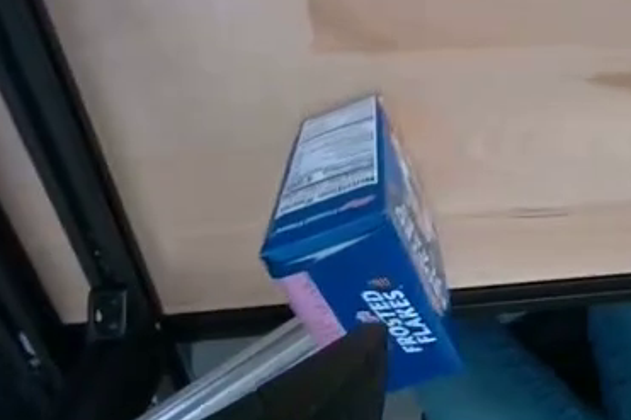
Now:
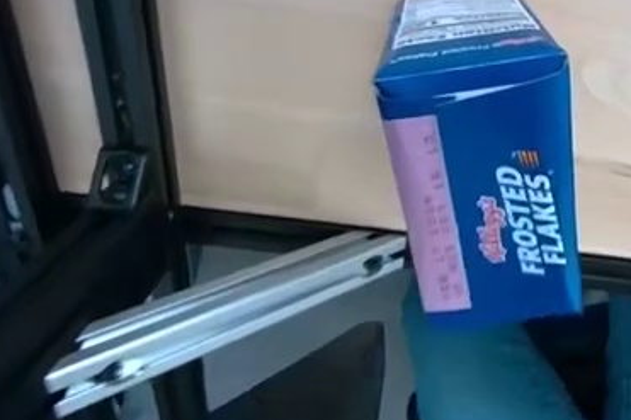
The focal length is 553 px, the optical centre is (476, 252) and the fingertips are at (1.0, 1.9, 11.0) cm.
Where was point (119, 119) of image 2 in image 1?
[99, 266]
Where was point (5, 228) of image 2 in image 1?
[27, 366]
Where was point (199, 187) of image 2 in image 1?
[178, 298]
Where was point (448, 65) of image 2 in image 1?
[309, 233]
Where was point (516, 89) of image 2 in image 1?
[358, 242]
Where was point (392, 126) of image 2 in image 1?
[280, 282]
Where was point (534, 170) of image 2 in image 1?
[389, 288]
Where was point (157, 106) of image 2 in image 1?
[126, 247]
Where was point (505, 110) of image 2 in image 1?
[355, 256]
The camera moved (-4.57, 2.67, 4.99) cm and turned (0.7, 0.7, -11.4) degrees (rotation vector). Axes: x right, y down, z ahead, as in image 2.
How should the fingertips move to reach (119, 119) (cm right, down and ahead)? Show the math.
Match in image 1: (99, 266)
Lens distortion: small
Corrected for the turn = (99, 266) rotated by (-0.7, -0.7, 11.4) degrees = (93, 197)
Parallax in y = 197 - 119 = 78 px
Pixels from centre = 197 - 252 = -55 px
Depth = (focal length * move down - pixels from centre * move ahead) / parallax = (553 * 2.67 - (-55) * 4.99) / 78 = (1476.51 - (-274.45)) / 78 = 1750.96 / 78 = 22.4 cm
Right of the camera ≈ -14.6 cm
Down from the camera ≈ -5.5 cm
Offset = (right, down, depth) - fingertips = (-14.6, -5.5, 22.4) - (1.0, 1.9, 11.0) = (-15.6, -7.4, 11.4) cm
Between the fingers? no
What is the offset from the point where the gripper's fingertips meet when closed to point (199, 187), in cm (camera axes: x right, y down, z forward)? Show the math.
Match in image 1: (178, 298)
Lens distortion: small
Corrected for the turn = (178, 298) rotated by (-0.7, -0.7, 11.4) degrees = (165, 244)
Parallax in y = 244 - 187 = 57 px
Pixels from centre = 244 - 252 = -8 px
Depth = (focal length * move down - pixels from centre * move ahead) / parallax = (553 * 2.67 - (-8) * 4.99) / 57 = (1476.51 - (-39.92)) / 57 = 1516.43 / 57 = 26.6 cm
Right of the camera = (x - centre x) * depth / focal length = (199 - 476) * 26.6 / 553 = -13.3 cm
Down from the camera = (y - centre y) * depth / focal length = (187 - 252) * 26.6 / 553 = -3.1 cm
Offset = (right, down, depth) - fingertips = (-13.3, -3.1, 26.6) - (1.0, 1.9, 11.0) = (-14.3, -5.0, 15.6) cm
Between the fingers? no
